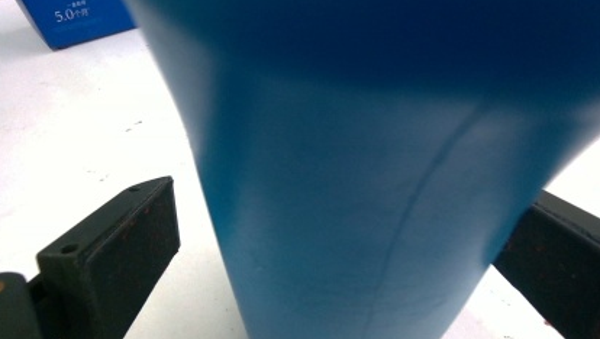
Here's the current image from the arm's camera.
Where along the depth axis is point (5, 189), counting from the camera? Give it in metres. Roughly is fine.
I'd estimate 0.20 m.
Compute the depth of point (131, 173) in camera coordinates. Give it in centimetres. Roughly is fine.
Depth: 21 cm.
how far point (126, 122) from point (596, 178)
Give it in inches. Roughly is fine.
Around 14 in, point to point.
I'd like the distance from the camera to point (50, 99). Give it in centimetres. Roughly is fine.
28 cm.
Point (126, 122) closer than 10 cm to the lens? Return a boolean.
False
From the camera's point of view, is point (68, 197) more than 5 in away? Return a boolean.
True
